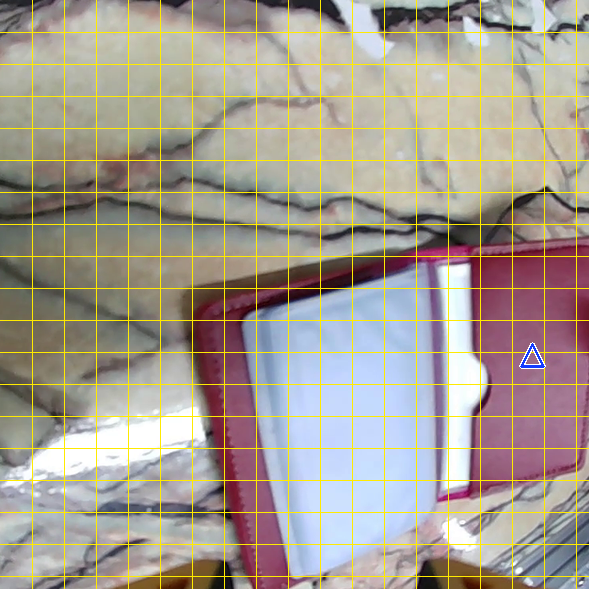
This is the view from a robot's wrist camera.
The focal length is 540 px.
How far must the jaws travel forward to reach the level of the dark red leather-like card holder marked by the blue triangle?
around 10.3 cm
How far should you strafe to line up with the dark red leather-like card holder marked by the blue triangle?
right: 9.0 cm
